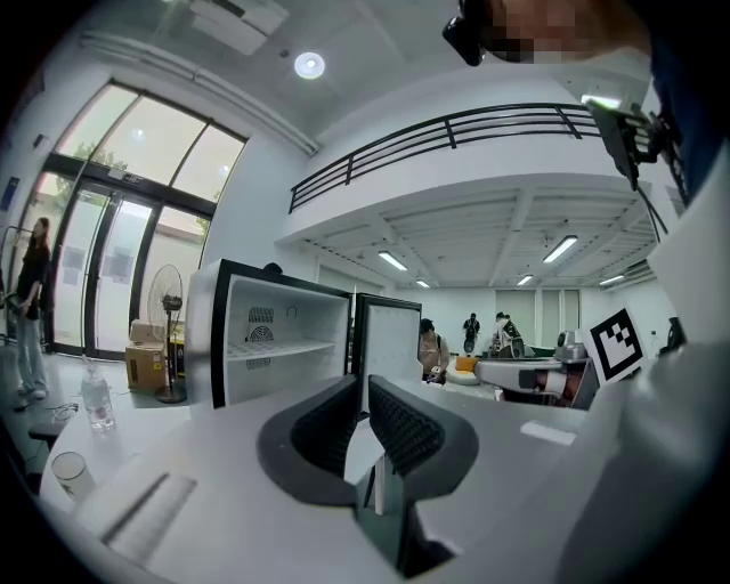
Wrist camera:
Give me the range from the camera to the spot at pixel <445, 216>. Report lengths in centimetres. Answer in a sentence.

From where the picture was taken, the spot at pixel <445, 216> is about 220.6 centimetres away.

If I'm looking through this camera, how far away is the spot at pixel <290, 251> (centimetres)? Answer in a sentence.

The depth of the spot at pixel <290, 251> is 325.0 centimetres.

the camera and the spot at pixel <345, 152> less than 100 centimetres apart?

No.

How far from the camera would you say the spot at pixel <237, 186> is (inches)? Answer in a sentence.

The spot at pixel <237, 186> sits 91.7 inches from the camera.

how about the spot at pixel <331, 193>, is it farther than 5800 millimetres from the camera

No.

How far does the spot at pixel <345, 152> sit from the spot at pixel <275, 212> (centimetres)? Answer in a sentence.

The real-world distance between the spot at pixel <275, 212> and the spot at pixel <345, 152> is approximately 173.3 centimetres.

